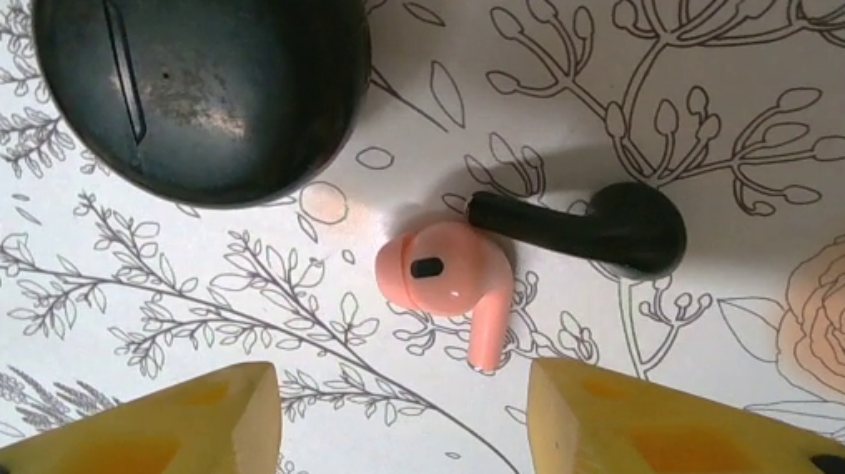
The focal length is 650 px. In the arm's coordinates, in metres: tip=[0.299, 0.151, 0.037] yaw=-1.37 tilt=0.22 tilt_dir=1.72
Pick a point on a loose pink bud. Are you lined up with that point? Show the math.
Loose pink bud: at (444, 273)
Going straight down, the gripper lands at: (422, 319)
Gap right in the picture ≈ 0.004 m
Gap up in the picture ≈ 0.010 m
Picture right, in the arm's axes = (cos(yaw), sin(yaw)) = (cos(-1.37), sin(-1.37)) = (0.199, -0.980)
Picture up, in the arm's axes = (-sin(yaw), cos(yaw)) = (0.980, 0.199)
Move = gap right × picture right + gap up × picture up = 0.004 × (0.199, -0.980) + 0.010 × (0.980, 0.199) = (0.011, -0.002) m
New position = tip + move = (0.299, 0.151) + (0.011, -0.002) = (0.310, 0.149) m
Length of the move = √(0.011² + (-0.002)²) = 0.011 m
Lined up (within 0.02 m)? 0.011 < 0.02, so yes
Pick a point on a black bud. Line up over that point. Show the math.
Black bud: at (591, 227)
Going straight down, the gripper lands at: (422, 319)
Gap right in the picture ≈ 0.025 m
Gap up in the picture ≈ 0.019 m
Picture right, in the arm's axes = (cos(yaw), sin(yaw)) = (cos(-1.37), sin(-1.37)) = (0.199, -0.980)
Picture up, in the arm's axes = (-sin(yaw), cos(yaw)) = (0.980, 0.199)
Move = gap right × picture right + gap up × picture up = 0.025 × (0.199, -0.980) + 0.019 × (0.980, 0.199) = (0.024, -0.021) m
New position = tip + move = (0.299, 0.151) + (0.024, -0.021) = (0.323, 0.130) m
Length of the move = √(0.024² + (-0.021)²) = 0.032 m
Lined up already (within 0.02 m)? 0.032 ≥ 0.02, so no
